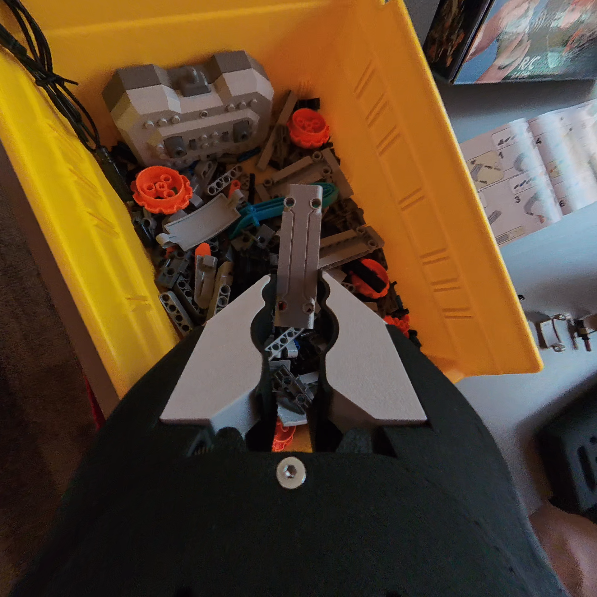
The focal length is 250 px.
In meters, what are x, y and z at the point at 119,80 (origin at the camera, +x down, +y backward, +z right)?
(-0.123, -0.141, -0.101)

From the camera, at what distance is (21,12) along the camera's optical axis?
0.372 ft

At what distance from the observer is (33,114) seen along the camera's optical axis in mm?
117

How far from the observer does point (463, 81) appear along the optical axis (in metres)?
0.25

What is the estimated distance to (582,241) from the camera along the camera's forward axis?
321 mm

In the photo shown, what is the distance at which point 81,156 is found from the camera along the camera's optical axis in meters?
0.14

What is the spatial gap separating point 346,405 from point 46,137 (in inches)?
6.99

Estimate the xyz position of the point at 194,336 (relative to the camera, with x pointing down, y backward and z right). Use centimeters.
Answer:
(1.4, -9.0, -3.7)

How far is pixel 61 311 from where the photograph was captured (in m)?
0.18

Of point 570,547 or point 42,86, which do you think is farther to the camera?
point 570,547

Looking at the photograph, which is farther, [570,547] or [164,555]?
[570,547]

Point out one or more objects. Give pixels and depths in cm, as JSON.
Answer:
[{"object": "yellow bin", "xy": [419, 194], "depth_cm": 18.1}, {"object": "grey battery-box block", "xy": [191, 107], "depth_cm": 15.6}]

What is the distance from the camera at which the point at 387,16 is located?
6.05 inches

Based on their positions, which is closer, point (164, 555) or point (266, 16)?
point (164, 555)

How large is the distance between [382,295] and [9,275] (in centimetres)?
108.5

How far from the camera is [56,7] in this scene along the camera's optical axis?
11.7 centimetres
